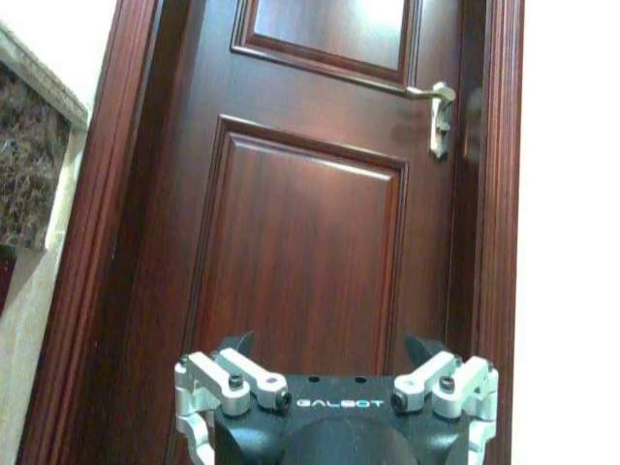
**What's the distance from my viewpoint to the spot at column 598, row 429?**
63.0 centimeters

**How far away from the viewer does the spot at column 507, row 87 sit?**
68.5 centimeters

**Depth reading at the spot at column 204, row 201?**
72.4 centimeters

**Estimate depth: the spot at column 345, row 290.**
73.1 centimeters

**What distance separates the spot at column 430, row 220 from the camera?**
76.3 centimeters

